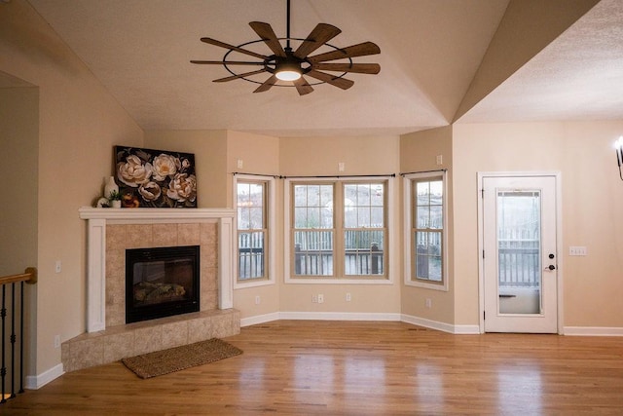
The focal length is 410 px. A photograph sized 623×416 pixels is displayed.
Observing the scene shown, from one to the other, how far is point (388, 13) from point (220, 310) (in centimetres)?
403

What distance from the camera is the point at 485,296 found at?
5.30 meters

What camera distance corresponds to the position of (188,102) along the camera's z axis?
5.07 meters

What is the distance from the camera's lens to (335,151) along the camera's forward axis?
19.9 feet

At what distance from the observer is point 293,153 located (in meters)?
6.12

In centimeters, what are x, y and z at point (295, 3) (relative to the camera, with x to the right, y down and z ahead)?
(-14, -182, 361)

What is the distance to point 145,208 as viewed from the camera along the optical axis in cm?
486

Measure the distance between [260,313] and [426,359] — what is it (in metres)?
2.51

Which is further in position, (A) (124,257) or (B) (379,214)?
(B) (379,214)

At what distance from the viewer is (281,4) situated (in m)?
3.64

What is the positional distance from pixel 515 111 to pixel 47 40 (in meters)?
5.00

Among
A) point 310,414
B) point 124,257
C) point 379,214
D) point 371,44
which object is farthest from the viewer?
point 379,214

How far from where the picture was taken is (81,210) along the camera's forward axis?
14.2 feet

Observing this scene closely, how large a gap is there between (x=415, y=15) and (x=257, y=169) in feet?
10.0

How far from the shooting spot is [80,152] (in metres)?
4.32

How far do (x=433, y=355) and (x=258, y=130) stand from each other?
11.9ft

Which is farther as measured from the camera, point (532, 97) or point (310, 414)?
point (532, 97)

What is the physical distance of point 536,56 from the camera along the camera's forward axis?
3047mm

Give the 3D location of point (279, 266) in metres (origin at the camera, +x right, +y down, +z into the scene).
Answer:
(-0.48, 0.88, 6.13)

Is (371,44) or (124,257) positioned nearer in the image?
(371,44)

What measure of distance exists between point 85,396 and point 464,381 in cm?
345

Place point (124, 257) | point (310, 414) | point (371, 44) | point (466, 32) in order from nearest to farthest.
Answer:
point (371, 44) → point (310, 414) → point (466, 32) → point (124, 257)

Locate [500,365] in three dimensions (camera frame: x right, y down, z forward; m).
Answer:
(1.96, 1.63, 4.20)
